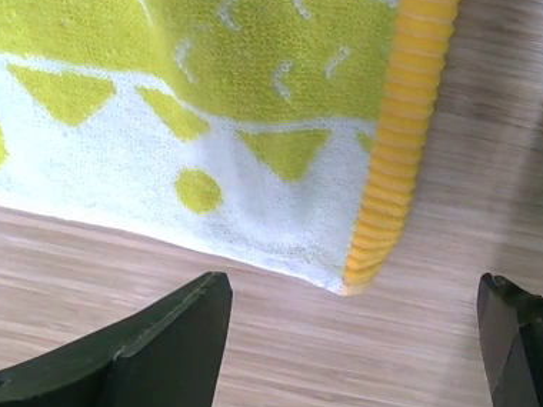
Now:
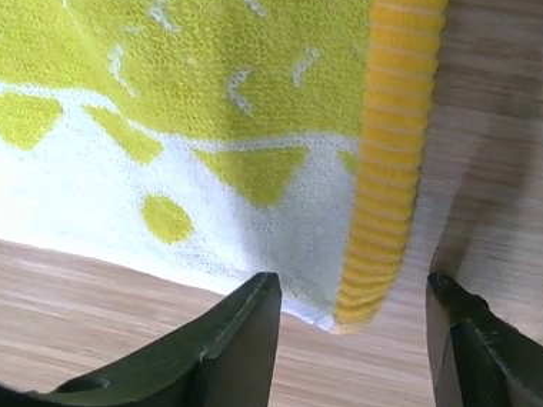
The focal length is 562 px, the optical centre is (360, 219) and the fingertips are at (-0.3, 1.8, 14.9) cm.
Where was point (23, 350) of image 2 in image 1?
out of view
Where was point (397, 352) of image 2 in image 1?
[354, 316]
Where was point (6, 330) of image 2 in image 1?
out of view
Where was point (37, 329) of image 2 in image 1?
[12, 304]
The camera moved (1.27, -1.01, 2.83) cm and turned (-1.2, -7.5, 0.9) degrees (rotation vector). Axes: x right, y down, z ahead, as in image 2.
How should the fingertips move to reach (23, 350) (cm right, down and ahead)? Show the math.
Match in image 1: out of view, so can't triangulate
Depth ~ 21.7 cm
Right of the camera ~ -13.2 cm
Down from the camera ~ 5.1 cm
Offset = (right, down, depth) - fingertips = (-13.2, 5.1, 21.7) - (-0.3, 1.8, 14.9) = (-12.9, 3.3, 6.8) cm
Would closing now pinch that exact spot? no
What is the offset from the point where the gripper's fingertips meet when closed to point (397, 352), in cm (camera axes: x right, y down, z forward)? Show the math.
Match in image 1: (354, 316)
Lens distortion: small
Corrected for the turn = (354, 316) rotated by (1.2, 7.5, -0.9) degrees = (429, 304)
Disparity in y = 304 - 352 = -48 px
Pixels from centre = 304 - 219 = 85 px
Depth = (focal length * move down - pixels from centre * move ahead) / disparity = (562 * (-1.01) - 85 * 2.83) / (-48) = (-567.62 - 240.55) / (-48) = -808.17 / (-48) = 16.8 cm
Right of the camera = (x - centre x) * depth / focal length = (397 - 360) * 16.8 / 562 = 1.1 cm
Down from the camera = (y - centre y) * depth / focal length = (352 - 219) * 16.8 / 562 = 4.0 cm
Offset = (right, down, depth) - fingertips = (1.1, 4.0, 16.8) - (-0.3, 1.8, 14.9) = (1.4, 2.2, 1.9) cm
Would closing now pinch that exact spot? no
